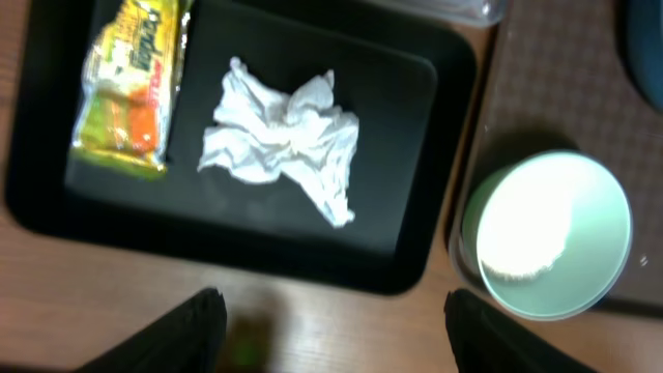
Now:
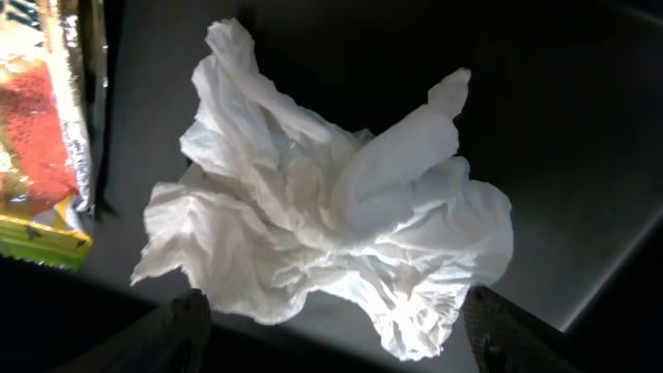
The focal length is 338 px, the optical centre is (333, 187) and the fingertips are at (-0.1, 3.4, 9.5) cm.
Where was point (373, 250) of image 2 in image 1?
[308, 150]
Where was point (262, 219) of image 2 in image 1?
[257, 140]
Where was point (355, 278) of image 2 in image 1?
[301, 164]
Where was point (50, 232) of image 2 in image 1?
[144, 164]
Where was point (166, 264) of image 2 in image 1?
[215, 156]
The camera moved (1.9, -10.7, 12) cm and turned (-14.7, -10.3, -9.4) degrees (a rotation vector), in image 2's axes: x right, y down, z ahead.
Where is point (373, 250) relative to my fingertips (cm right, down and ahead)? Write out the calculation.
Same point in image 1: (308, 150)
Lens distortion: small
Corrected for the turn = (308, 150) rotated by (14.7, 10.3, 9.4) degrees = (384, 59)
Shift in y = 59 - 250 = -191 px
Pixels from centre = 59 - 187 = -128 px
Depth = (focal length · move down - pixels from centre · move ahead) / shift = (338 · (-10.7) - (-128) · 12) / (-191) = (-3616.6 - (-1536)) / (-191) = -2080.6 / (-191) = 10.9 cm
Right of the camera = (x - centre x) · depth / focal length = (373 - 333) · 10.9 / 338 = 1.3 cm
Down from the camera = (y - centre y) · depth / focal length = (250 - 187) · 10.9 / 338 = 2.0 cm
Offset = (right, down, depth) - fingertips = (1.3, 2.0, 10.9) - (-0.1, 3.4, 9.5) = (1.4, -1.4, 1.4) cm
Would the fingertips close on that exact spot? no
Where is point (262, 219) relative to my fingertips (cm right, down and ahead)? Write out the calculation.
Same point in image 1: (257, 140)
Lens distortion: small
Corrected for the turn = (257, 140) rotated by (14.7, 10.3, 9.4) degrees = (332, 41)
Shift in y = 41 - 219 = -178 px
Pixels from centre = 41 - 187 = -146 px
Depth = (focal length · move down - pixels from centre · move ahead) / shift = (338 · (-10.7) - (-146) · 12) / (-178) = (-3616.6 - (-1752)) / (-178) = -1864.6 / (-178) = 10.5 cm
Right of the camera = (x - centre x) · depth / focal length = (262 - 333) · 10.5 / 338 = -2.2 cm
Down from the camera = (y - centre y) · depth / focal length = (219 - 187) · 10.5 / 338 = 1.0 cm
Offset = (right, down, depth) - fingertips = (-2.2, 1.0, 10.5) - (-0.1, 3.4, 9.5) = (-2.1, -2.4, 1.0) cm
Would the fingertips close on that exact spot? no
